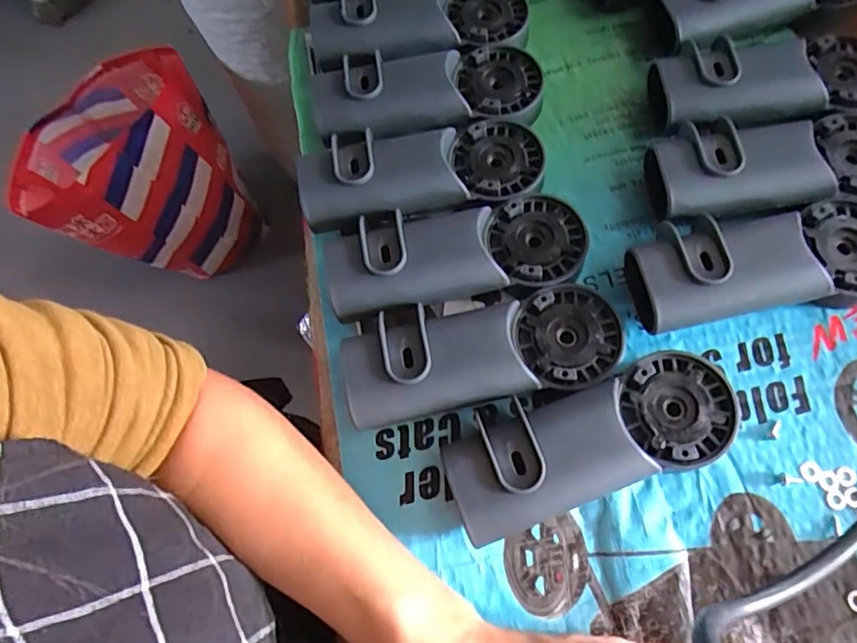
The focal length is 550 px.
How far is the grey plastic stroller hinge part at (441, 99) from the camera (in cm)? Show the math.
Opposite edges: (311, 102), (543, 85)
Real size ≈ 16.7 cm
Size in the image = √((543 − 311)² + (102 − 85)²) = 233 px
Distance = focal length × real size ÷ size in the image = 550 × 16.7 ÷ 233 = 39.4 cm
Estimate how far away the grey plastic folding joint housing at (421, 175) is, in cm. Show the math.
Opposite edges: (298, 190), (542, 150)
Real size ≈ 16.6 cm
Size in the image = √((542 − 298)² + (190 − 150)²) = 247 px
Distance = focal length × real size ÷ size in the image = 550 × 16.6 ÷ 247 = 37.0 cm
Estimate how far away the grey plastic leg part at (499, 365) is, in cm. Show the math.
Opposite edges: (341, 376), (621, 323)
Real size ≈ 16.7 cm
Size in the image = √((621 − 341)² + (376 − 323)²) = 285 px
Distance = focal length × real size ÷ size in the image = 550 × 16.7 ÷ 285 = 32.2 cm
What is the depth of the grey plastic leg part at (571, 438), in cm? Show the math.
Opposite edges: (451, 494), (732, 389)
Real size ≈ 16.5 cm
Size in the image = √((732 − 451)² + (494 − 389)²) = 300 px
Distance = focal length × real size ÷ size in the image = 550 × 16.5 ÷ 300 = 30.2 cm
